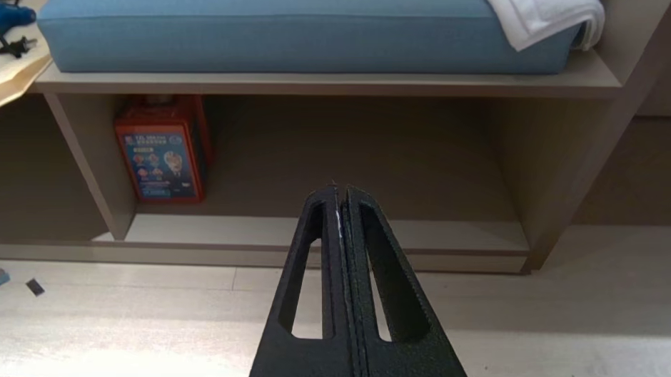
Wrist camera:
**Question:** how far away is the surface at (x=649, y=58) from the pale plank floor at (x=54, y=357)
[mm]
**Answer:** ~1017 millimetres

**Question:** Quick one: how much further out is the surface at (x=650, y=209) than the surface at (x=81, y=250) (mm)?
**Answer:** ~189 millimetres

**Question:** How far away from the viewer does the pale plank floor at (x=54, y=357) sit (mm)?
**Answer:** ~770 millimetres

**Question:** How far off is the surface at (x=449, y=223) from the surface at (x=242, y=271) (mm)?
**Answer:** ~424 millimetres

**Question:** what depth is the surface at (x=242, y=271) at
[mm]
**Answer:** ~919 millimetres

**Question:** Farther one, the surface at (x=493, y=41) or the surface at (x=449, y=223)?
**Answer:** the surface at (x=449, y=223)

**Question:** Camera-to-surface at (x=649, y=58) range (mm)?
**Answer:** ~627 millimetres

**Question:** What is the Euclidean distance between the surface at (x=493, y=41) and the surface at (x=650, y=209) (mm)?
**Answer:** ~699 millimetres

